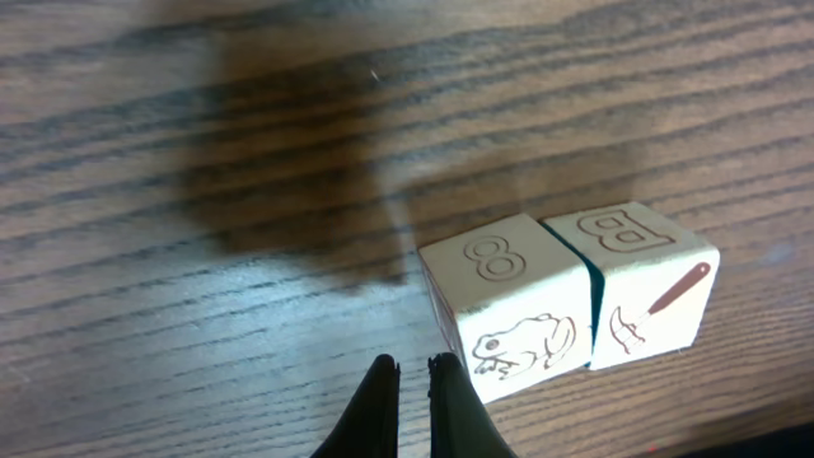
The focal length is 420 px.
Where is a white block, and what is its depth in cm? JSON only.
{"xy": [506, 277], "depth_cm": 9.0}
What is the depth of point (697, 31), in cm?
10.0
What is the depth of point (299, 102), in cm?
8.6
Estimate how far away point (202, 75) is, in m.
0.080
